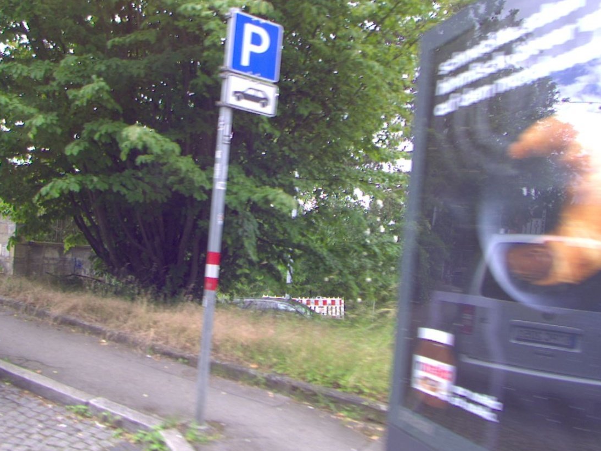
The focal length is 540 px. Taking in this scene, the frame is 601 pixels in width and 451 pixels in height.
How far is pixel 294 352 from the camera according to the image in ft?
17.2

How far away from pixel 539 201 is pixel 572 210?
153 millimetres

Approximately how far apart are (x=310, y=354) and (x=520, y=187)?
3.29 meters

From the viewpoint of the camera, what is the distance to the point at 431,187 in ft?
9.07

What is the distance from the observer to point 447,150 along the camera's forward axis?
105 inches

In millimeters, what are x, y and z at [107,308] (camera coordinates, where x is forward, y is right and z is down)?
(6523, -2426, 1008)

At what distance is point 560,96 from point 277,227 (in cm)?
620

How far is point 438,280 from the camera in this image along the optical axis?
262 centimetres

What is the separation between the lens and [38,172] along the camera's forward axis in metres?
9.01

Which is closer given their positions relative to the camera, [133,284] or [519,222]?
[519,222]

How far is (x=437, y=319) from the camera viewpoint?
101 inches

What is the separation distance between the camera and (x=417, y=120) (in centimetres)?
290

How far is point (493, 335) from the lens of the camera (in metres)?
2.28

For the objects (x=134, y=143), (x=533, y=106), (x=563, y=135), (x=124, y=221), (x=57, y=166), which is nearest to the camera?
(x=563, y=135)

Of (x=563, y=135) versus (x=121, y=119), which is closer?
(x=563, y=135)

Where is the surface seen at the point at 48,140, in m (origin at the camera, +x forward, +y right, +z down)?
(6.72, -3.27, -1.07)

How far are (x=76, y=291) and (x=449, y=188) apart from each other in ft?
22.5

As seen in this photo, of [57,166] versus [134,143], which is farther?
[57,166]

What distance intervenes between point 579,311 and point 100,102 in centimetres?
578

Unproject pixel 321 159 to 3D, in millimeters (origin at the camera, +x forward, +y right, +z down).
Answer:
(9596, 334, -1095)

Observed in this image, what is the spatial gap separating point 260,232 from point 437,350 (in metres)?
6.66

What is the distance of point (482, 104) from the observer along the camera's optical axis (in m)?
2.48

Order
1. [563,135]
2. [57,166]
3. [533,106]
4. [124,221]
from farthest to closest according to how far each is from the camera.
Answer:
1. [124,221]
2. [57,166]
3. [533,106]
4. [563,135]
